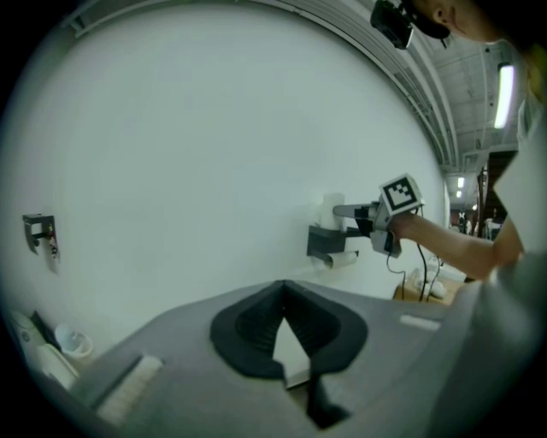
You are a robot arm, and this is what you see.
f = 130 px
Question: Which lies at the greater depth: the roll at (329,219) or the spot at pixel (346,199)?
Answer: Of the roll at (329,219) and the spot at pixel (346,199), the one with the larger depth is the spot at pixel (346,199).

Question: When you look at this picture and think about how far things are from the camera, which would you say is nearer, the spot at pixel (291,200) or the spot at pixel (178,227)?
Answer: Depth-wise, of the spot at pixel (291,200) and the spot at pixel (178,227), the nearer is the spot at pixel (178,227).

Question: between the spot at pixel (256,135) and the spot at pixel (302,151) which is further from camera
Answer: Between the spot at pixel (256,135) and the spot at pixel (302,151), the greater distance from the camera belongs to the spot at pixel (302,151).

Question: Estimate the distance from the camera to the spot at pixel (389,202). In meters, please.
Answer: Measured from the camera, the spot at pixel (389,202) is 0.193 metres away.

